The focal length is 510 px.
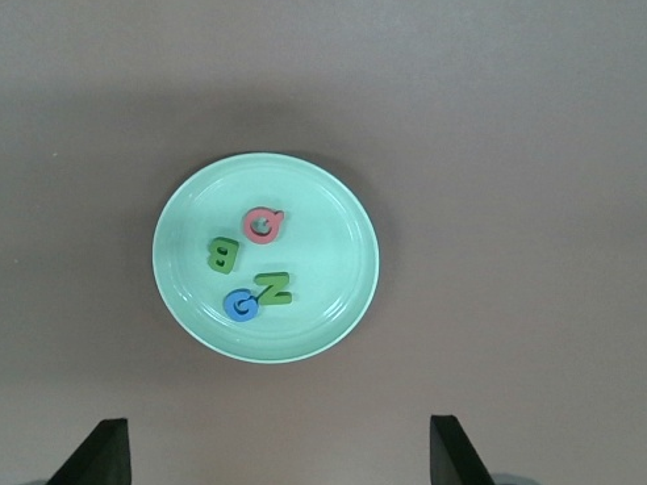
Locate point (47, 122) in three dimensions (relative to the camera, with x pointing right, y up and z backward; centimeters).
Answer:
(-23.5, 10.2, -42.7)

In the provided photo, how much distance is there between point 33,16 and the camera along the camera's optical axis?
0.399m

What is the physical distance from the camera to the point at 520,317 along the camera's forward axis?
1.611 ft

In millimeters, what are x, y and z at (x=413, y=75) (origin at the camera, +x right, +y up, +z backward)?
(74, 137, -417)

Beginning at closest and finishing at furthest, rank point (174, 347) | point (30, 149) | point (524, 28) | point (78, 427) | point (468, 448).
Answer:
point (468, 448)
point (524, 28)
point (30, 149)
point (174, 347)
point (78, 427)

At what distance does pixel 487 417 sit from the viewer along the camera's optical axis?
1.739 ft

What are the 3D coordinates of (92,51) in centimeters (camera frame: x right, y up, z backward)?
(-18.9, 15.6, -40.8)

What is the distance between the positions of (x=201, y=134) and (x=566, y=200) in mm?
324

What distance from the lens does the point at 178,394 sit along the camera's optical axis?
51.9 centimetres

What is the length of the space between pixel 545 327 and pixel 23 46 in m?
0.528

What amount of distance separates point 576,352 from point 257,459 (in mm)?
348

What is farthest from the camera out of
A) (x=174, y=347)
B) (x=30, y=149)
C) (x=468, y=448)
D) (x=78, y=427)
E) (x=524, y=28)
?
(x=78, y=427)

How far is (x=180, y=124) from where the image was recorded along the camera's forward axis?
1.406 ft

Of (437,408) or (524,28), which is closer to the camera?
(524,28)

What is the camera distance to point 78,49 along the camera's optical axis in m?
0.408

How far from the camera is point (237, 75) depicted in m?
0.416

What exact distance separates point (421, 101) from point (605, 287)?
0.820 ft

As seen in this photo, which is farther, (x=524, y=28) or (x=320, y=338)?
(x=320, y=338)

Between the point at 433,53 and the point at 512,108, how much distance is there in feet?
0.267

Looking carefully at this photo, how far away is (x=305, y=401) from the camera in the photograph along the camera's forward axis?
522 mm

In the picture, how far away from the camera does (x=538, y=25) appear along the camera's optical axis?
40.4cm

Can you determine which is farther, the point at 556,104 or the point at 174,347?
the point at 174,347

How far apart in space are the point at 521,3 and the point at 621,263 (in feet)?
0.823
